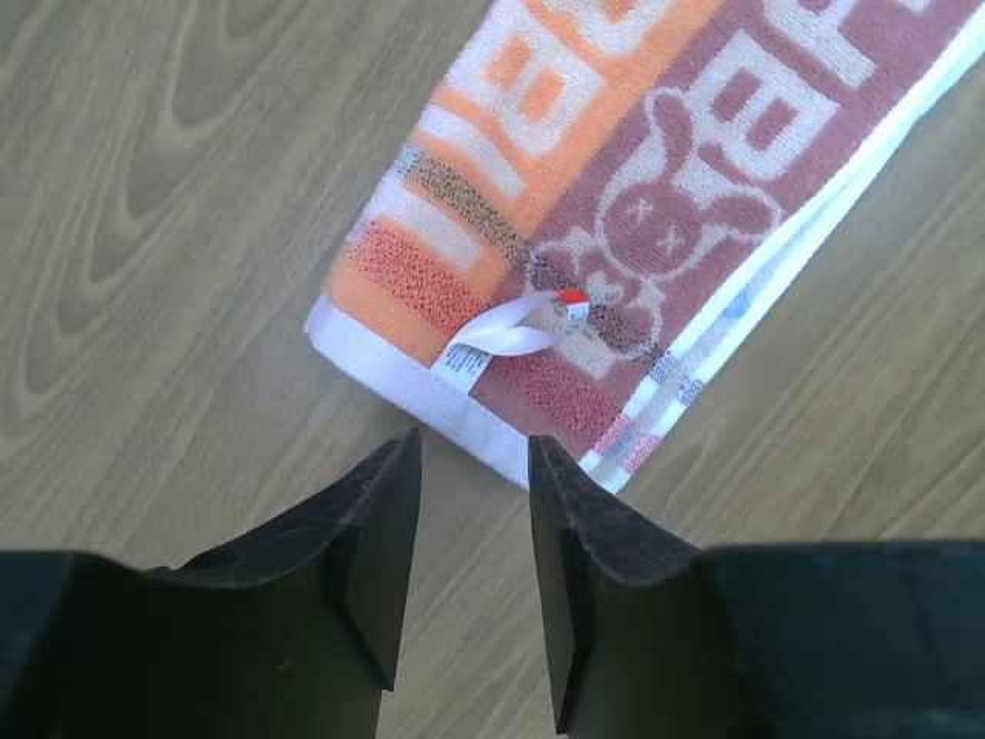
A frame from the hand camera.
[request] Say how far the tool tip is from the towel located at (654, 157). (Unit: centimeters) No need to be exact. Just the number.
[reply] 11
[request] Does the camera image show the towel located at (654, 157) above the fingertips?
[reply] yes
